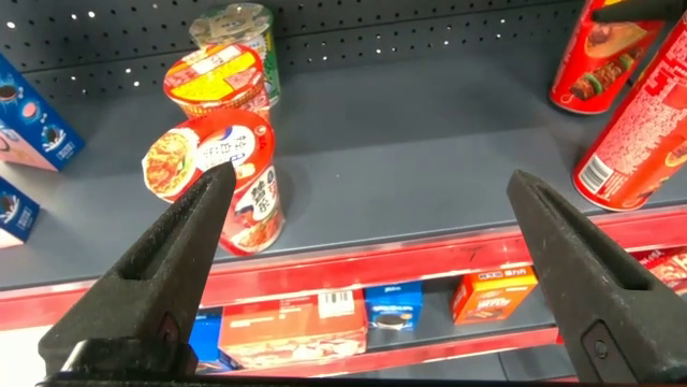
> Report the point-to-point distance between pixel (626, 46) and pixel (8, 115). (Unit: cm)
63.8
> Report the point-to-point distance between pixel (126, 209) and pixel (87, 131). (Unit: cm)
17.0
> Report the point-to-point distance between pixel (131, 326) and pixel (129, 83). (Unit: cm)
53.3
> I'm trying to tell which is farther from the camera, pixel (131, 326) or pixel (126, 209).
pixel (126, 209)
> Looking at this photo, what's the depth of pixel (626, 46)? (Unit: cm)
36.1
